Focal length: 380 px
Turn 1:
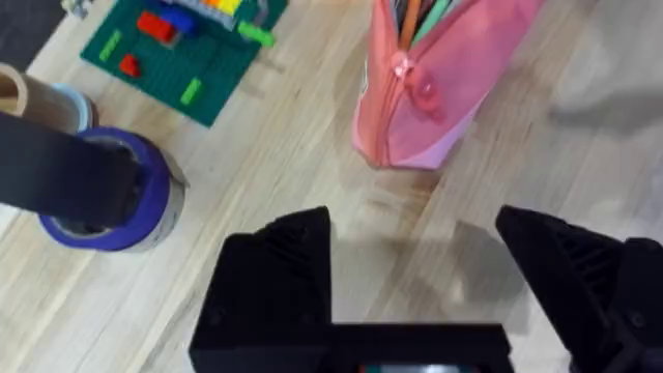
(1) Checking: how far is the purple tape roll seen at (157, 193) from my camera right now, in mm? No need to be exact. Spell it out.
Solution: Two hundred ninety-three millimetres
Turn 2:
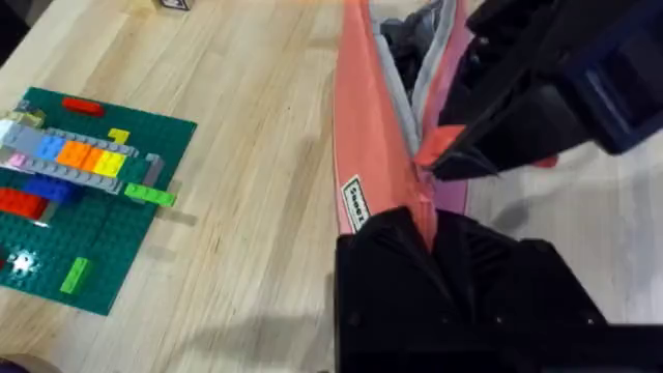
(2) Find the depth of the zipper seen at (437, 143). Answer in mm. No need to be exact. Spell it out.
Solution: One hundred eighty-six millimetres
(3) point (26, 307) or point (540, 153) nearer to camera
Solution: Point (540, 153)
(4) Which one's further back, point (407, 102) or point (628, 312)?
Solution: Point (628, 312)
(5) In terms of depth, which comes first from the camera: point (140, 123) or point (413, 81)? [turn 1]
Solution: Point (413, 81)
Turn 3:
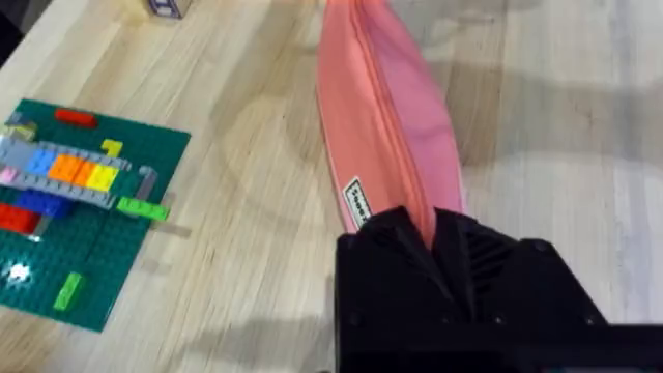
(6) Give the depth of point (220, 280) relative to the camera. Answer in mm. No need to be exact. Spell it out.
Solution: Two hundred sixty-nine millimetres
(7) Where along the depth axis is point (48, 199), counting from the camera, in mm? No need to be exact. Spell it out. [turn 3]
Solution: Two hundred seventy-one millimetres
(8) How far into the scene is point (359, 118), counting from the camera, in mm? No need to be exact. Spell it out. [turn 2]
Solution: Two hundred fourteen millimetres
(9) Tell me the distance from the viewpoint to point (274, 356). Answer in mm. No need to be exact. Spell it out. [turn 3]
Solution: Two hundred forty-nine millimetres
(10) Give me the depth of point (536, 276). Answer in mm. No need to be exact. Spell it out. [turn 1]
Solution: One hundred seventy millimetres
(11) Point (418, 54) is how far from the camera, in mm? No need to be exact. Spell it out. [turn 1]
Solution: Two hundred thirty-four millimetres
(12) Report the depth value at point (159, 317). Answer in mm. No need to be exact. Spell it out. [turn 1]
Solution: Three hundred thirteen millimetres
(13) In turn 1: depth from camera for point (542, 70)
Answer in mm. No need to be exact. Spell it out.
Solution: Three hundred twenty-one millimetres
